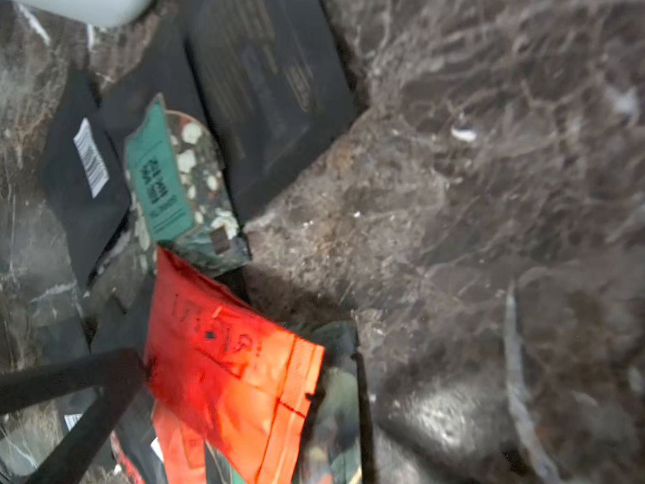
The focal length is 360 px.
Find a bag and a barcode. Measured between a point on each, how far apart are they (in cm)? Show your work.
Bag: at (233, 372), depth: about 12.0 cm
Barcode: at (93, 162), depth: about 18.4 cm
Offset in the image plane: about 12.6 cm
Depth offset = 18.4 - 12.0 = 6.4 cm
Distance = sqrt(offset in the image plane^2 + depth offset^2) = sqrt(12.6^2 + 6.4^2) = 14.1 cm
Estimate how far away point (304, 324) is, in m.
0.123
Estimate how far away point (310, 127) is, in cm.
10.6
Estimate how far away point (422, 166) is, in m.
0.094
